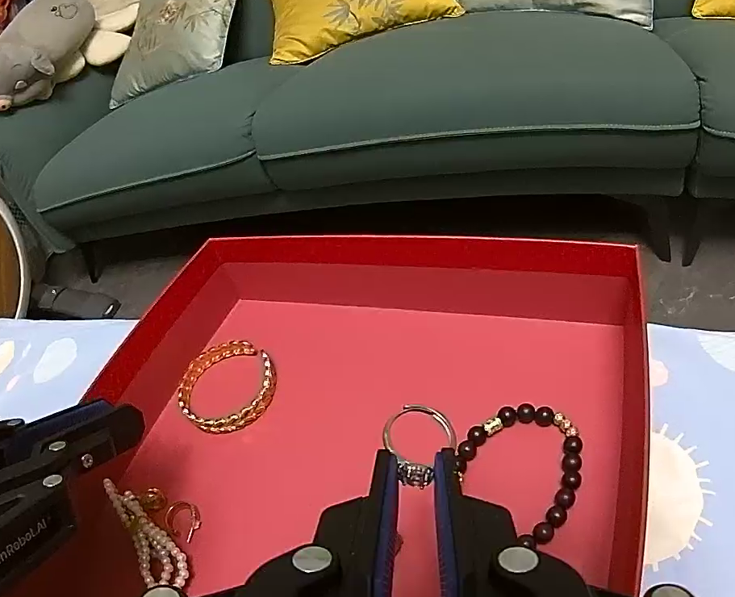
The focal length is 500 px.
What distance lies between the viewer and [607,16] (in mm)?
794

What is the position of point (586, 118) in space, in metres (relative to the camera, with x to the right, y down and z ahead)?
(0.295, -0.253, 0.605)

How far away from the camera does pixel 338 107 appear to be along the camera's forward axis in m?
0.735

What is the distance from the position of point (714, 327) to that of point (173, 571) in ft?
2.614

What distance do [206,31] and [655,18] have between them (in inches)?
40.86

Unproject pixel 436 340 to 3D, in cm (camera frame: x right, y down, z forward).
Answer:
(3.5, 2.1, 24.9)

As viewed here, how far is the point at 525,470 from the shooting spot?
182mm

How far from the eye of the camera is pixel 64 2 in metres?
1.049

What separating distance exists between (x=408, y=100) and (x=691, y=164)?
1.462ft

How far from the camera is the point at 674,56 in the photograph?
591 millimetres

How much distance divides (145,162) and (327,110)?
0.398m

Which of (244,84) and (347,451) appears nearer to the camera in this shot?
(347,451)

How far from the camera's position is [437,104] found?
674 millimetres

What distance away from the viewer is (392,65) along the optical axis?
755 mm

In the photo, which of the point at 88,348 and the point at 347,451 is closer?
the point at 347,451

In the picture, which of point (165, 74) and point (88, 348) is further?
point (165, 74)

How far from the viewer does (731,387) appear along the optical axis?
6.97 inches
